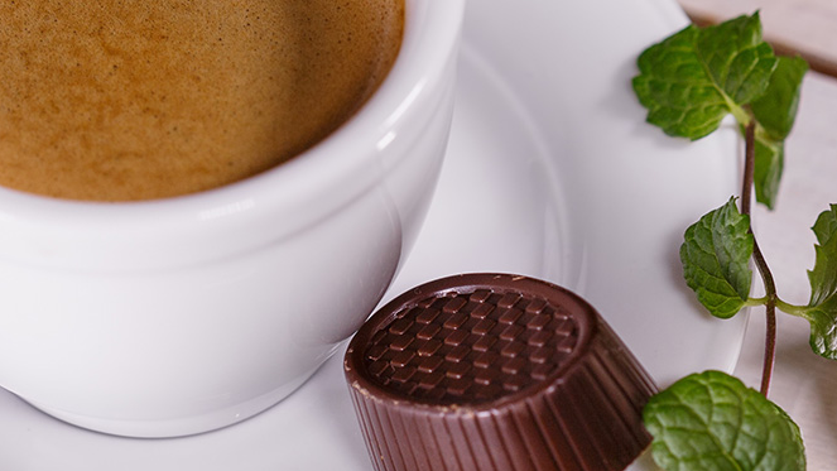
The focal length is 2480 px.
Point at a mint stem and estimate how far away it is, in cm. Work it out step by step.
Position in the image: (759, 255)
Edges: (749, 120), (770, 393)
Size in the image = √((770 - 749)² + (393 - 120)²) = 274 px
True size ≈ 3.4 cm
Depth = focal length × true size / size in the image = 2480 × 3.4 / 274 = 30.8 cm
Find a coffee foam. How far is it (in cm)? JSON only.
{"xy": [135, 5], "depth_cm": 28.6}
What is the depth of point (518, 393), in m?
0.268
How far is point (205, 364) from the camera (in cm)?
26.9
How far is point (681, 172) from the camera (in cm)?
30.1
